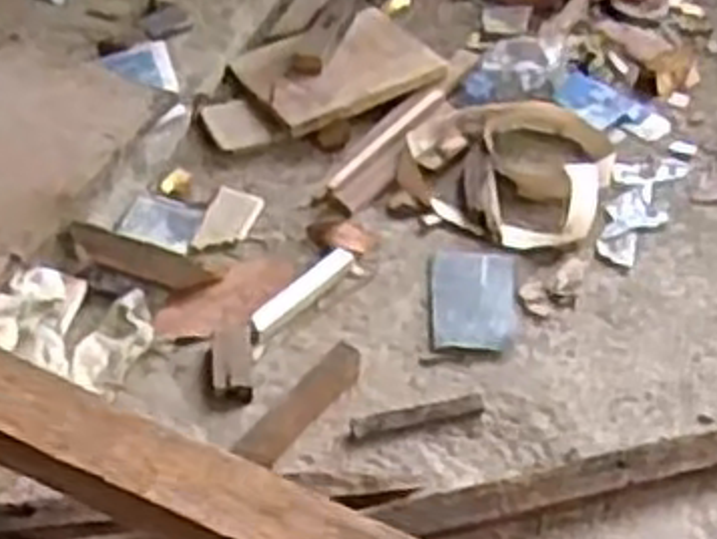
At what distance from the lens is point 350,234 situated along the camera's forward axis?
1.161m

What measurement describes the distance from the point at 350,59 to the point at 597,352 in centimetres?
41.0

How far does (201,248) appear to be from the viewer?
1149mm

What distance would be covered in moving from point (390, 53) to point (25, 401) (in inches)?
35.64

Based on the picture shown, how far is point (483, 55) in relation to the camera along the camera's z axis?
128.5 centimetres

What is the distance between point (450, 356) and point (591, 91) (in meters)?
0.348

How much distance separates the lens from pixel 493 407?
1.030 metres

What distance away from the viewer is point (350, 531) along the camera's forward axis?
1.375ft

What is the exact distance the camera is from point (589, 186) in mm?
1140

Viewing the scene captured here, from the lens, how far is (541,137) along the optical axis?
1.225 meters

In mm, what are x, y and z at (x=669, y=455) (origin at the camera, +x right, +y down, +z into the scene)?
(236, 141, 962)

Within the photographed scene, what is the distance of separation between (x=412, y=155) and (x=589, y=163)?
16.6 centimetres

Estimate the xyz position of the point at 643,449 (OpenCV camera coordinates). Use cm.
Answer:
(21.7, 13.6, 96.5)

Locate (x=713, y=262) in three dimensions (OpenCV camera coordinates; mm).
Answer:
(317, -6, 1130)

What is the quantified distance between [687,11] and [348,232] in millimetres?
471

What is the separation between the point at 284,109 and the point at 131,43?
16.7cm

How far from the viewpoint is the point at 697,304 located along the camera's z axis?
109.7cm

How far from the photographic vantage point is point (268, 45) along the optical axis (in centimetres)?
131.1
